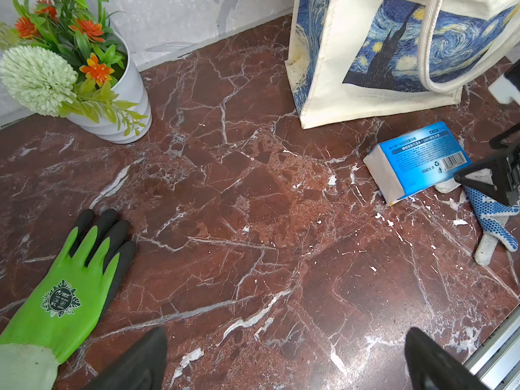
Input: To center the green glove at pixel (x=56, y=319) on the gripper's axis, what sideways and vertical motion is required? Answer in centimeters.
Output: left: 30.4 centimeters, down: 17.2 centimeters
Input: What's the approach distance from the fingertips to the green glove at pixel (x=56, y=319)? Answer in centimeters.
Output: 15.1 centimeters
